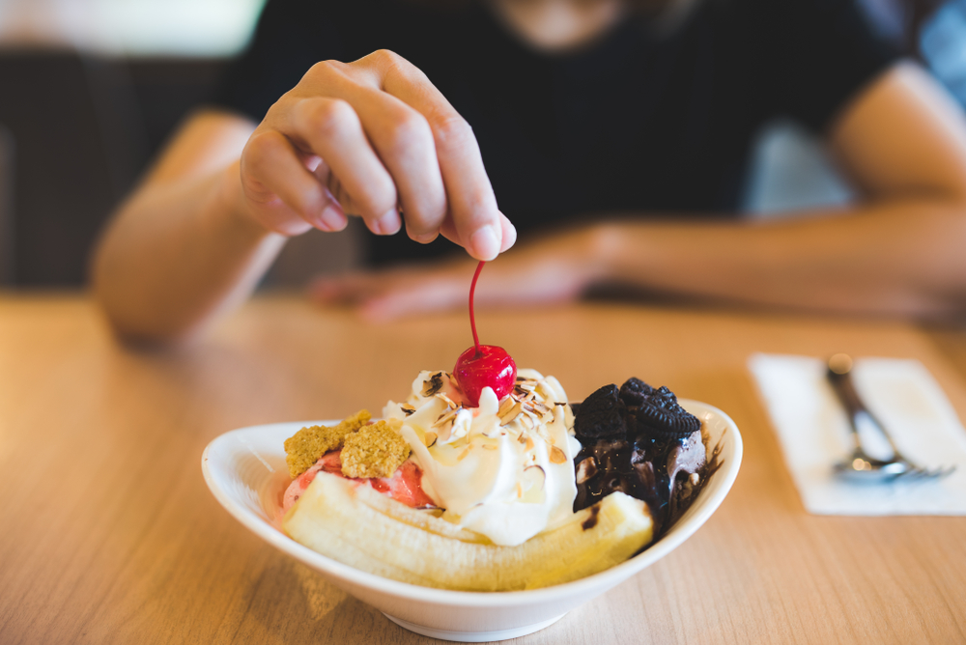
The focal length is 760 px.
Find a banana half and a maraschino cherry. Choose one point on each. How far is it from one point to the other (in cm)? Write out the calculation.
Banana half: pixel (456, 547), depth ≈ 26.2 cm
Maraschino cherry: pixel (484, 362), depth ≈ 28.5 cm
Difference in the image plane ≈ 6.3 cm
Depth difference = 28.5 − 26.2 = 2.3 cm
Distance = √(difference in the image plane² + depth difference²) = √(6.3² + 2.3²) = 6.7 cm
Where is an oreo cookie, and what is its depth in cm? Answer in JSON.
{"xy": [657, 411], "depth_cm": 28.0}
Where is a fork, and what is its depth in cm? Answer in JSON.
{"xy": [859, 455], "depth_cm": 37.5}
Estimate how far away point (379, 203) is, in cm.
26.3
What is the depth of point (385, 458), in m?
0.270
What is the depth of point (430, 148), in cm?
25.6
